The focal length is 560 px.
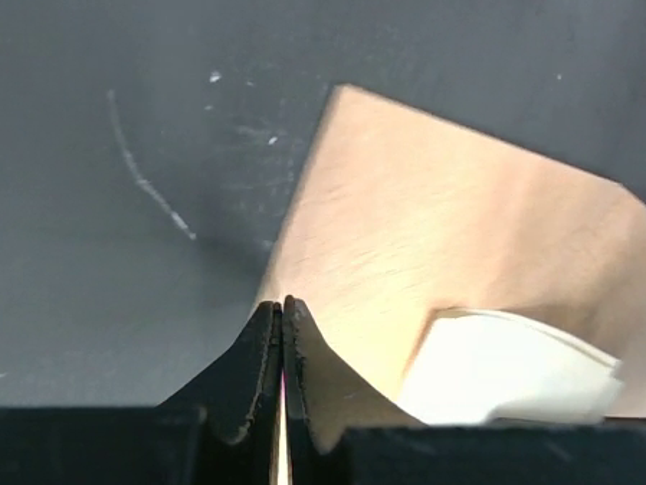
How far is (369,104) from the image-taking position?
0.477ft

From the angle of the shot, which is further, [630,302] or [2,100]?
[630,302]

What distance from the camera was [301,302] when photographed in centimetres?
14.4

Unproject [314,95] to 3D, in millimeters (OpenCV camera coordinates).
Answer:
(-2, -36, 139)

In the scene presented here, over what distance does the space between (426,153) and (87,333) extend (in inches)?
4.07

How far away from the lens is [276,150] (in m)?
0.141

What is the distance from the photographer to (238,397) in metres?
0.082

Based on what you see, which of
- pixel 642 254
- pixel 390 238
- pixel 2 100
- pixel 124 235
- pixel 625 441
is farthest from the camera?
pixel 642 254

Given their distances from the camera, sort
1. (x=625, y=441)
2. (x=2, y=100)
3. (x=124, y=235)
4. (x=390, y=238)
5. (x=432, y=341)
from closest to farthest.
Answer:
(x=625, y=441) < (x=2, y=100) < (x=124, y=235) < (x=390, y=238) < (x=432, y=341)

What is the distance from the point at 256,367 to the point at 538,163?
12.0 cm

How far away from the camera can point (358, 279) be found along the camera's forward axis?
168 mm

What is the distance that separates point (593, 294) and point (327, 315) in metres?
0.107

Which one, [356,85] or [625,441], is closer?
[625,441]

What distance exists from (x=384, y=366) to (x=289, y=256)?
0.057m

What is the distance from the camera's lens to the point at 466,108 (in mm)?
158

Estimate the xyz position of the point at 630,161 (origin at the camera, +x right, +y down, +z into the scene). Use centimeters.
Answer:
(10.1, -2.7, 19.2)

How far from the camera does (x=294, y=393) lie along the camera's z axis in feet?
0.281

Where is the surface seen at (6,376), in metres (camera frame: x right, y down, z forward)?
(-0.081, 0.034, 0.137)

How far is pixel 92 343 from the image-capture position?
0.143 metres

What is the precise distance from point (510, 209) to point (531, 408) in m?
0.080

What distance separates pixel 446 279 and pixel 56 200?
11.7cm

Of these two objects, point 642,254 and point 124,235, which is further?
point 642,254

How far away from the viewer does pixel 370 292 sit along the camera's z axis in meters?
0.172
